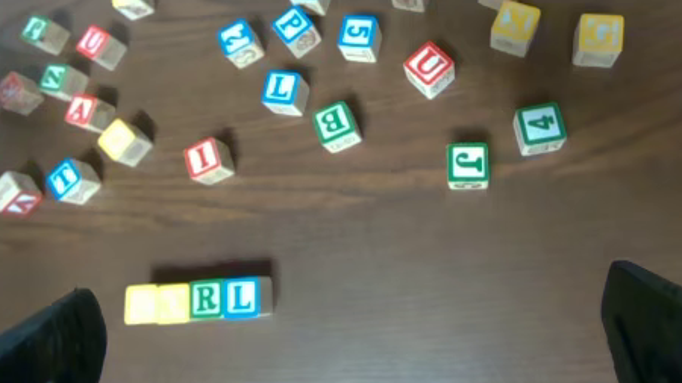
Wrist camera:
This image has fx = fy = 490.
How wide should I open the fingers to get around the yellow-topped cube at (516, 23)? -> 32 mm
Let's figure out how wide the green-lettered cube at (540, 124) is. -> 34 mm
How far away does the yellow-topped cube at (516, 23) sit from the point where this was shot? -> 391 mm
